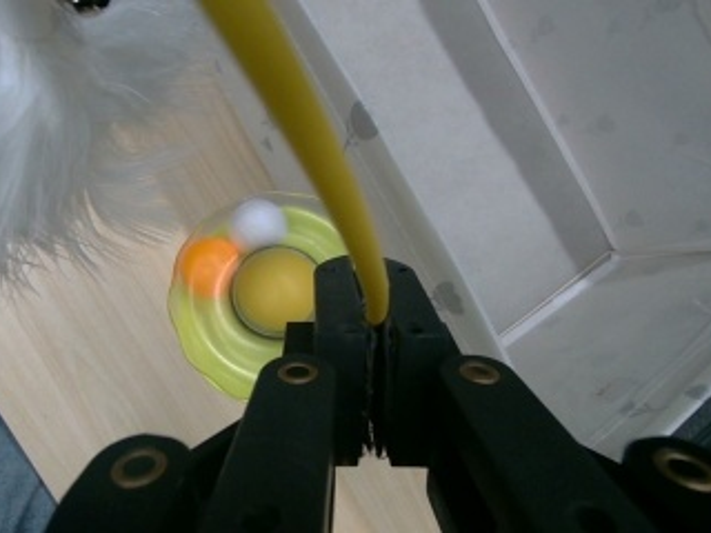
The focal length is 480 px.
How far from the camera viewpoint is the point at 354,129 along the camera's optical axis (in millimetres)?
236

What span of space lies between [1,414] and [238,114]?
295 mm

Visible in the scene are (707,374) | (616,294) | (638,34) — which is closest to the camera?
(707,374)

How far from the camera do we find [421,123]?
45.1 centimetres

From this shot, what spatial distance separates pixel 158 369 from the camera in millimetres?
365

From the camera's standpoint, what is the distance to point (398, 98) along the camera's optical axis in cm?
44.6

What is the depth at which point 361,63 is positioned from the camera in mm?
438

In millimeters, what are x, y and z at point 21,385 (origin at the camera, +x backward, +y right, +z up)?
(-334, -247, -88)

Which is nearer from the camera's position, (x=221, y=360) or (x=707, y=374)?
(x=221, y=360)

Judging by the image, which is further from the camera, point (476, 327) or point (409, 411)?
point (476, 327)

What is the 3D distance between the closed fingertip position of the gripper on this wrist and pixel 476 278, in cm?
35.8

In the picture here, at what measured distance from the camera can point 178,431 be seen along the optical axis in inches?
14.39

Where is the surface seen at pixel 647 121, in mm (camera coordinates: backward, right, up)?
(-417, 240, 120)

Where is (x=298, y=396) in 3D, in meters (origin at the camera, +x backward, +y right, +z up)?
(-0.069, -0.008, -0.019)

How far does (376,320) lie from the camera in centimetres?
9.1

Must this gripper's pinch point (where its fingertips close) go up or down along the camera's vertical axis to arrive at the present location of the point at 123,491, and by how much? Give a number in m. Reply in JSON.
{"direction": "down", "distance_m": 0.017}

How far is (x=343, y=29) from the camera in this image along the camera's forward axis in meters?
0.435

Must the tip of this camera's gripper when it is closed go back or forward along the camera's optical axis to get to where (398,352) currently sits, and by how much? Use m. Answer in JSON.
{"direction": "back", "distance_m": 0.030}

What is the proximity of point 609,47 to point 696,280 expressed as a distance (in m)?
0.199

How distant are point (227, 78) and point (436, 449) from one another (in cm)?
38.7

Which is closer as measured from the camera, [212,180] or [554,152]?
[212,180]

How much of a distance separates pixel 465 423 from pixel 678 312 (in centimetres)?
35.9

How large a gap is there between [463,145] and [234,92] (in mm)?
214

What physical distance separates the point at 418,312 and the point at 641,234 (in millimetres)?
457

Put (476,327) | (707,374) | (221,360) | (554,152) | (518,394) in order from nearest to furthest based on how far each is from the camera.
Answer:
1. (518,394)
2. (221,360)
3. (476,327)
4. (707,374)
5. (554,152)

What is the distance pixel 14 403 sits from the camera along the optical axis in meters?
0.332

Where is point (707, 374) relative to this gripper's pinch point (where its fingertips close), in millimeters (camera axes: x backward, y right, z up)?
(-169, 194, -51)
